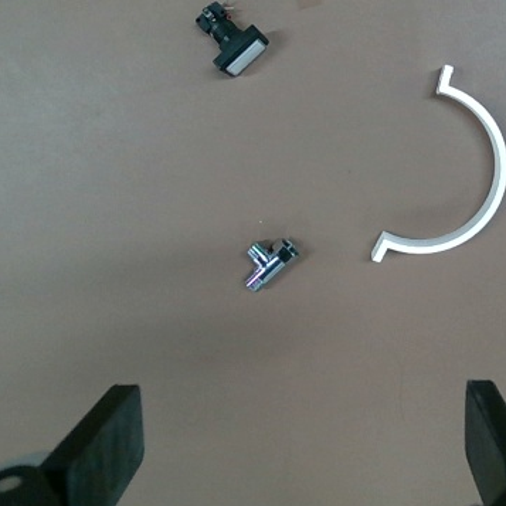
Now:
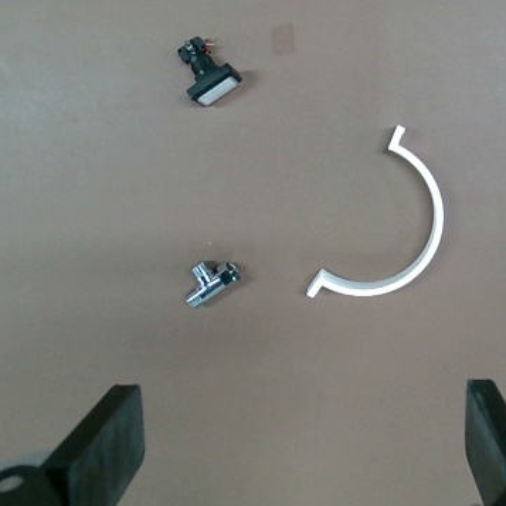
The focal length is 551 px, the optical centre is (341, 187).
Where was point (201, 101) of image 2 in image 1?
[230, 70]
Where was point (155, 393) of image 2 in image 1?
[224, 383]
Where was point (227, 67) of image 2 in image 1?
[253, 29]
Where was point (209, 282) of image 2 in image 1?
[267, 262]
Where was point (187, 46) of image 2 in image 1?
[206, 13]
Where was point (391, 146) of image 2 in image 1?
[441, 89]
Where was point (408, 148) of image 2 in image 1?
[459, 87]
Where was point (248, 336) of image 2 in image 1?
[315, 313]
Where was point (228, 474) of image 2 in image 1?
[315, 457]
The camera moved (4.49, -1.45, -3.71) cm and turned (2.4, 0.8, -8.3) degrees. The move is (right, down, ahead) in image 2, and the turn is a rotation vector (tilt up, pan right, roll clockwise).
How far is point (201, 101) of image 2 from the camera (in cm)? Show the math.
Same point in image 1: (230, 70)
Lens distortion: small
Without the rotation = (230, 70) rotated by (-2.4, -0.8, 8.3) degrees = (239, 78)
Parallax in x = 239 - 201 = 38 px
Pixels from centre = 239 - 341 = -102 px
Depth = (focal length * move right - pixels from centre * move ahead) / parallax = (551 * 4.49 - (-102) * (-3.71)) / 38 = (2473.99 - 378.42) / 38 = 2095.57 / 38 = 55.1 cm
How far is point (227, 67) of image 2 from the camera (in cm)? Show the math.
Same point in image 1: (253, 29)
Lens distortion: small
Without the rotation = (253, 29) rotated by (-2.4, -0.8, 8.3) degrees = (268, 42)
Parallax in x = 268 - 227 = 41 px
Pixels from centre = 268 - 341 = -73 px
Depth = (focal length * move right - pixels from centre * move ahead) / parallax = (551 * 4.49 - (-73) * (-3.71)) / 41 = (2473.99 - 270.83) / 41 = 2203.16 / 41 = 53.7 cm
